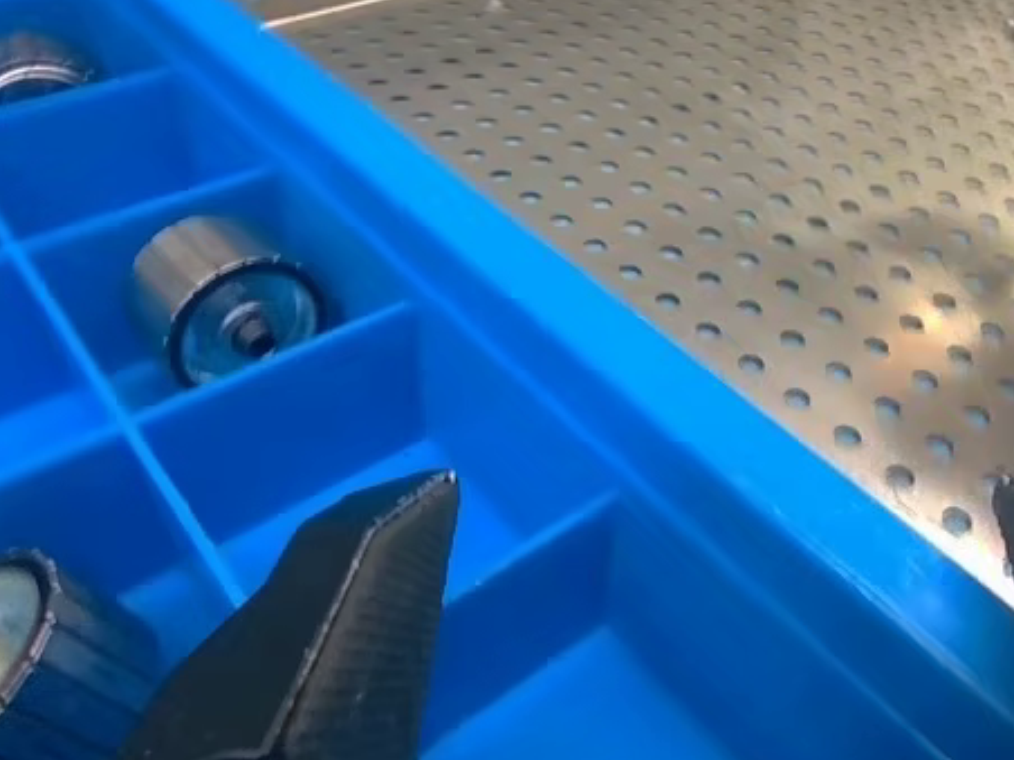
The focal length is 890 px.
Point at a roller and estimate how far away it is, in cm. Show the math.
Location: (229, 294)
Opposite edges: (147, 322), (287, 260)
Size in pixels = √((287 − 147)² + (322 − 260)²) = 153 px
Physical size ≈ 2.8 cm
Depth = focal length × physical size ÷ size in pixels = 890 × 2.8 ÷ 153 = 16.3 cm
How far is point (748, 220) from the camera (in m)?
0.251
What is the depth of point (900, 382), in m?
0.209
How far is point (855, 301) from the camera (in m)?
0.229
